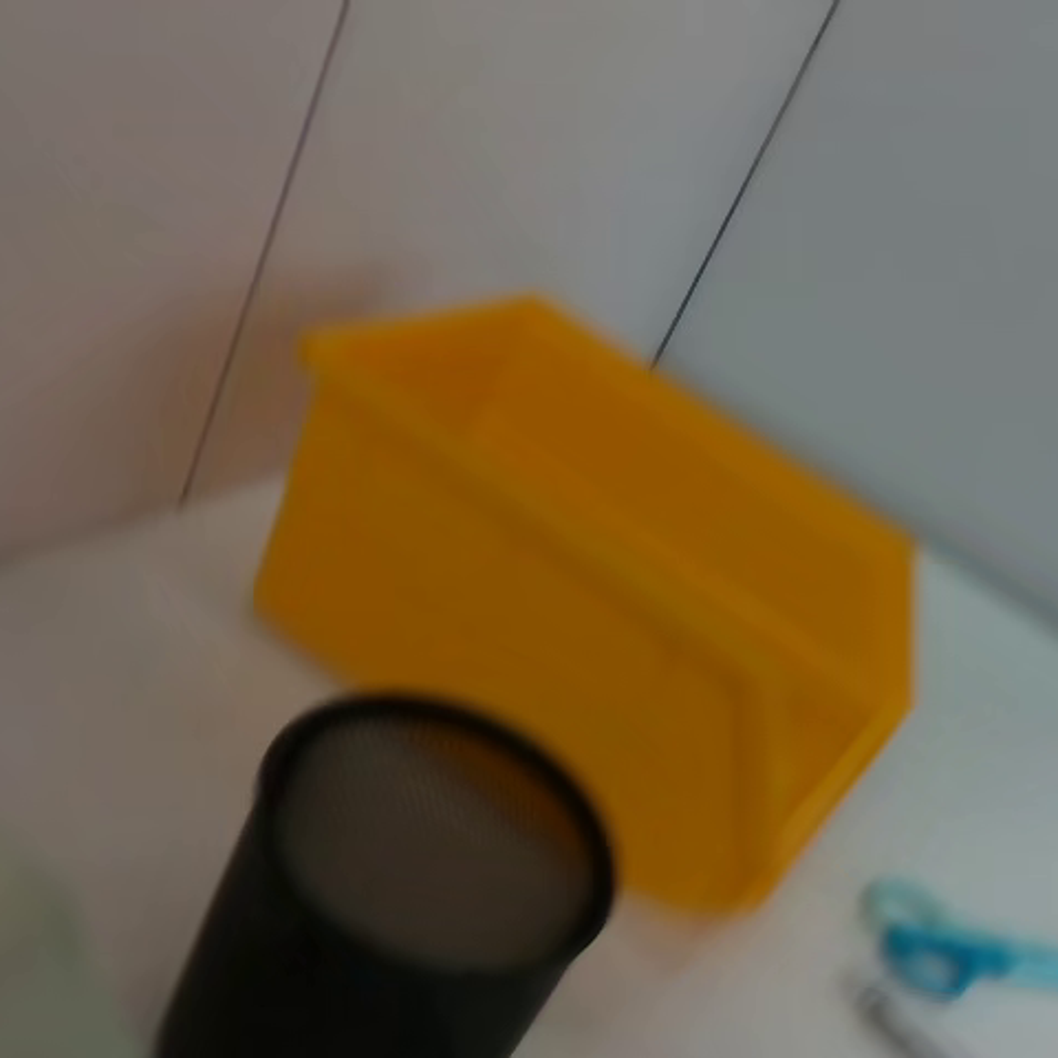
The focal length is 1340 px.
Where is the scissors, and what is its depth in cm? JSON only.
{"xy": [986, 962], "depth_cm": 49.3}
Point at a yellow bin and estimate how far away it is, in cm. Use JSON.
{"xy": [611, 574], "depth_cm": 39.6}
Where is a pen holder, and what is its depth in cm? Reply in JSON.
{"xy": [400, 904], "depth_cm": 29.7}
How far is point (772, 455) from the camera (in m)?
0.50
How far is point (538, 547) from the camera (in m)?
0.41
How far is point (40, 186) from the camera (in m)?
0.37
